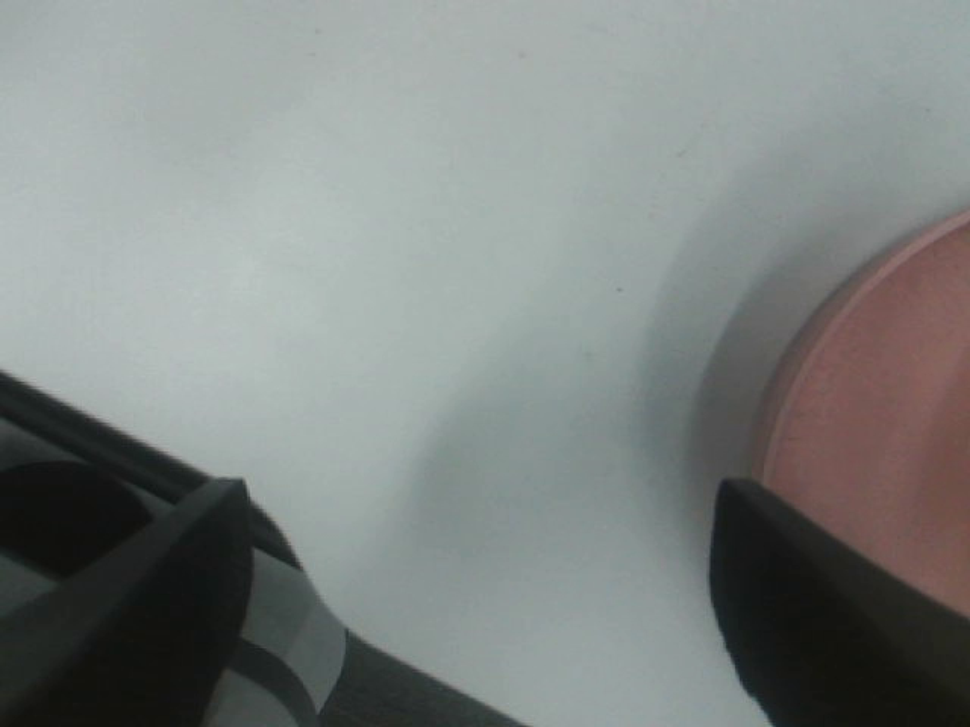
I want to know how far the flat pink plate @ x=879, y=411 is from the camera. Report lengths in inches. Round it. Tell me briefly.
It's roughly 10 inches from the lens.
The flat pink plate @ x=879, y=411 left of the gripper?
no
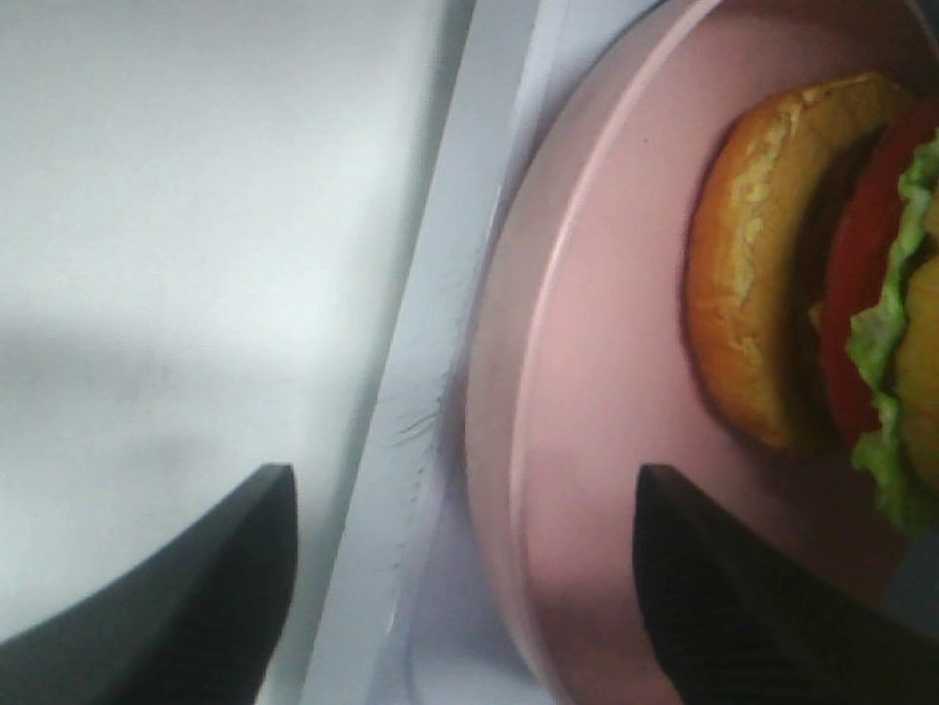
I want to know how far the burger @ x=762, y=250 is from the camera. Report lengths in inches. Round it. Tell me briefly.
It's roughly 8 inches from the lens.
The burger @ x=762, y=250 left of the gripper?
no
